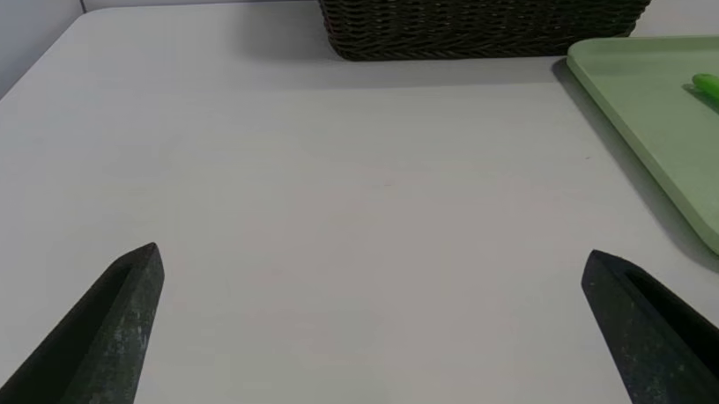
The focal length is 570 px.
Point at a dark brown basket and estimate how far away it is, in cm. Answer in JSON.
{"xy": [411, 9], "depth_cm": 40.8}
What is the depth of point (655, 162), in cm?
30.5
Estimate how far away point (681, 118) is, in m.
0.360
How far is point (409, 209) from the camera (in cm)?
29.9
